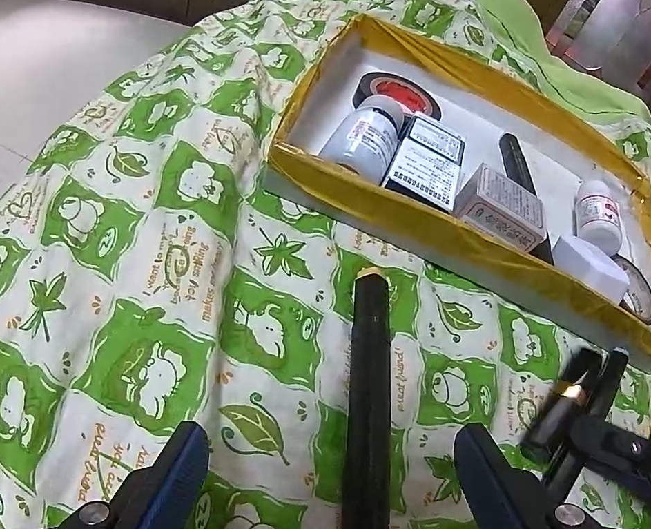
* **range to the yellow-rimmed white tray located at (483, 246) (centimetres):** 19.4
* **range to the point at (605, 180) (centimetres):** 32.4
* **range to the point at (8, 511) (centimetres):** 9.0
* **range to the table located at (75, 267) (centimetres):** 13.9
* **range to the point at (103, 286) (centimetres):** 14.1
